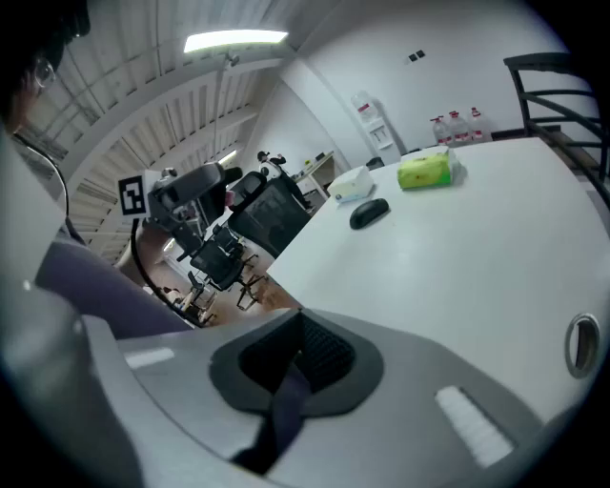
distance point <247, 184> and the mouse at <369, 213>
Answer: Approx. 0.984 m.
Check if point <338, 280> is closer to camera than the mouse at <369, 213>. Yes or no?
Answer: Yes.
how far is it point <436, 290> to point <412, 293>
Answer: Approx. 0.033 m.
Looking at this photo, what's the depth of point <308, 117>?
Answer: Approx. 2.546 m.
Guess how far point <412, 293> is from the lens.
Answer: Approx. 0.170 m.
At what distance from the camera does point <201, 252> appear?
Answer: Approx. 2.054 m.
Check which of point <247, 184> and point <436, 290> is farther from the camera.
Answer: Point <247, 184>.
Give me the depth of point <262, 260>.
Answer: Approx. 3.146 m.
